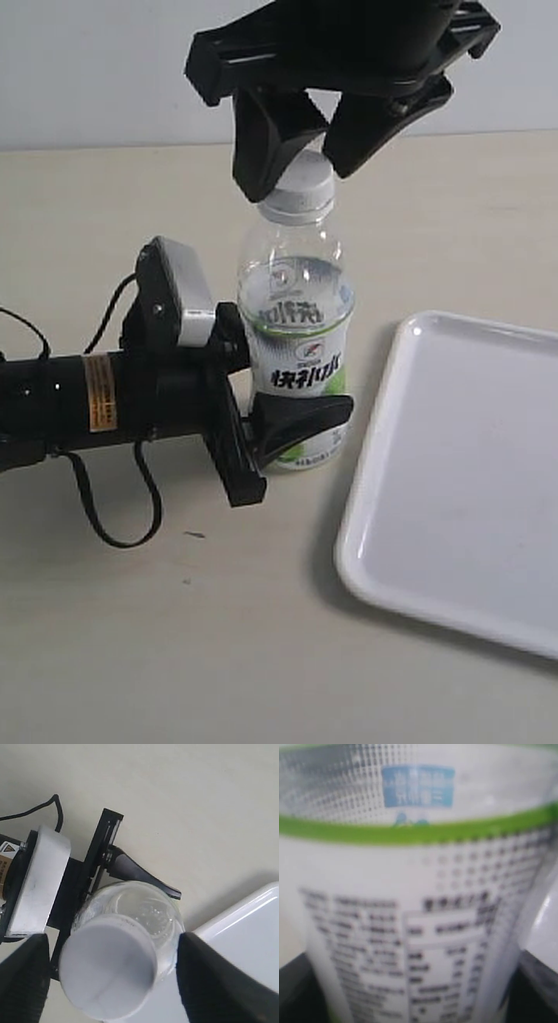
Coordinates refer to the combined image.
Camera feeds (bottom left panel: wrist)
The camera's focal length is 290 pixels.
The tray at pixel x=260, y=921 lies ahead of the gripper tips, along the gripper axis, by 0.175 m.
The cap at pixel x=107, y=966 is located 0.010 m from the end effector's fingertips.
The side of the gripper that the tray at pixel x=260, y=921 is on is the right.
